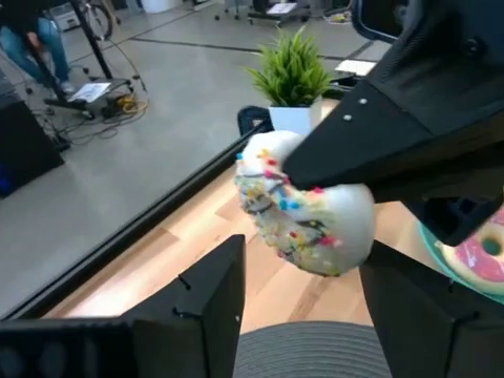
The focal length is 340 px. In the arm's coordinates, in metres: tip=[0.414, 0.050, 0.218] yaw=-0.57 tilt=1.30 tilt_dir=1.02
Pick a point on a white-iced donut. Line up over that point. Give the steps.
White-iced donut: at (303, 215)
Spot straight below the gripper: (307, 252)
Gap right in the image ~ 0.000 m
Gap up in the image ~ -0.005 m, ignoring height (the point only appears above the landing spot because of the viewpoint)
Image right, in the arm's axes = (cos(yaw), sin(yaw)) = (cos(-0.57), sin(-0.57)) = (0.842, -0.540)
Image up, in the arm's axes = (-sin(yaw), cos(yaw)) = (0.540, 0.842)
Move = gap right * image right + gap up * image up = 0.000 * (0.842, -0.540) + (-0.005) * (0.540, 0.842) = (-0.003, -0.004) m
New position = tip + move = (0.414, 0.050) + (-0.003, -0.004) = (0.411, 0.046) m
Length of the move = sqrt((-0.003)**2 + (-0.004)**2) = 0.005 m
Lined up before moving (within 0.02 m)? 0.005 < 0.02, so yes
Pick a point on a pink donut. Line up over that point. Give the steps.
Pink donut: at (501, 247)
Spot straight below the gripper: (307, 252)
Gap right in the image ~ 0.179 m
Gap up in the image ~ 0.140 m
Image right, in the arm's axes = (cos(yaw), sin(yaw)) = (cos(-0.57), sin(-0.57)) = (0.842, -0.540)
Image up, in the arm's axes = (-sin(yaw), cos(yaw)) = (0.540, 0.842)
Move = gap right * image right + gap up * image up = 0.179 * (0.842, -0.540) + 0.140 * (0.540, 0.842) = (0.226, 0.021) m
New position = tip + move = (0.414, 0.050) + (0.226, 0.021) = (0.640, 0.071) m
Length of the move = sqrt(0.226**2 + 0.021**2) = 0.227 m
Lined up before moving (within 0.02 m)? 0.227 >= 0.02, so no
